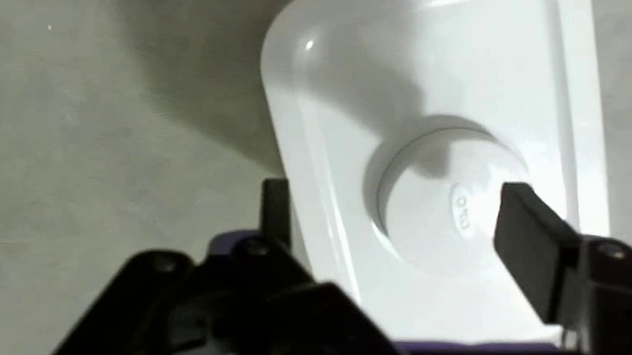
<question>Which is the far one, the point at <283, 210> or the point at <64, 159>? Reply in plain English.</question>
<answer>It would be the point at <64, 159>.</answer>
<question>Let me know the depth of the point at <99, 150>. (in centimetres) Reply in plain English.</question>
<answer>Roughly 36.1cm from the viewpoint.</answer>
<question>For the point at <252, 24> and the point at <589, 312>, which is farther from the camera? Reply in plain English.</question>
<answer>The point at <252, 24> is deeper.</answer>
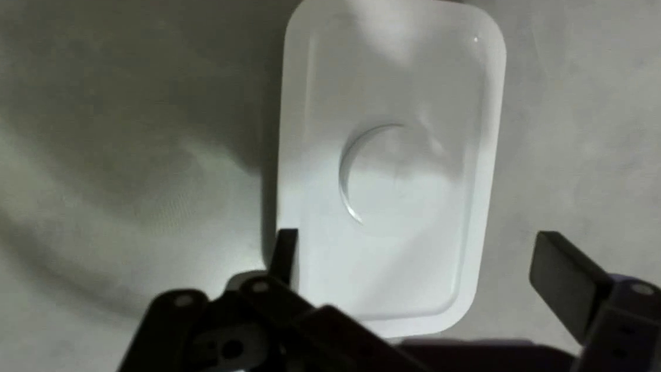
<question>Which is the far one, the point at <260, 287> or the point at <66, 278>? Reply in plain English.</question>
<answer>It would be the point at <66, 278>.</answer>
<question>Let me know the depth of the point at <144, 312>. (in centimetres) Reply in plain English.</question>
<answer>Roughly 21.8cm from the viewpoint.</answer>
<question>For the point at <356, 348> and the point at <50, 58>, which is farther from the camera? Reply in plain English.</question>
<answer>The point at <50, 58> is deeper.</answer>
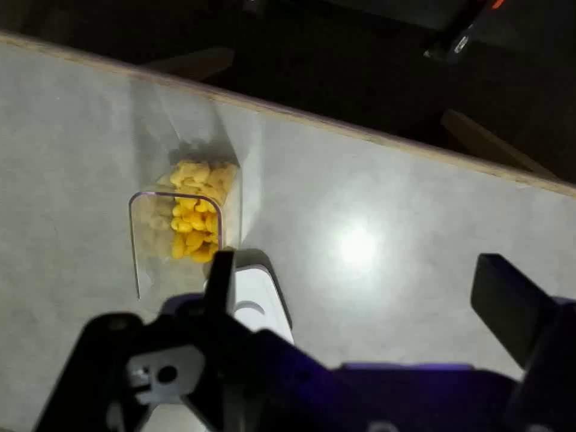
<question>Which is the far one, the lid @ <272, 297> or the point at <193, 29>? Reply in plain English.</question>
<answer>It would be the point at <193, 29>.</answer>
<question>Let me know the depth of the point at <132, 311>. (in centimetres) Reply in plain English.</question>
<answer>Roughly 72.4cm from the viewpoint.</answer>
<question>For the point at <326, 372> and the point at <287, 280>, which is farther from the camera? Reply in plain English.</question>
<answer>The point at <287, 280> is deeper.</answer>
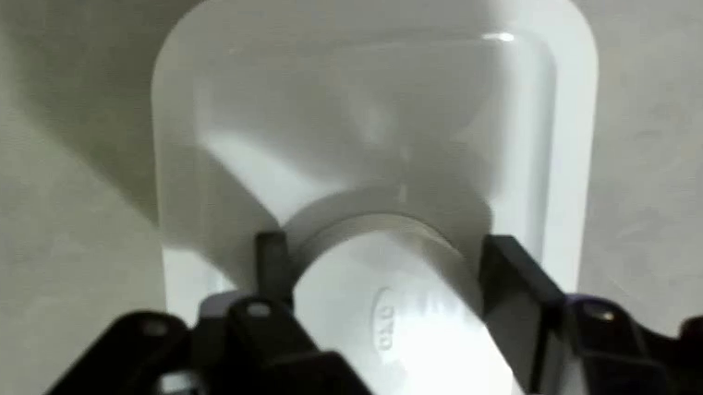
<question>Which is the far one, the point at <40, 158> or the raised round button @ <382, 306>? Reply in plain English.</question>
<answer>It would be the point at <40, 158>.</answer>
<question>Let me know the depth of the lid @ <359, 76>. (in centimetres) Reply in plain English.</question>
<answer>Roughly 16.2cm from the viewpoint.</answer>
<question>For the point at <43, 289> and the point at <504, 207>, which is farther from the camera? Reply in plain English.</question>
<answer>The point at <43, 289> is deeper.</answer>
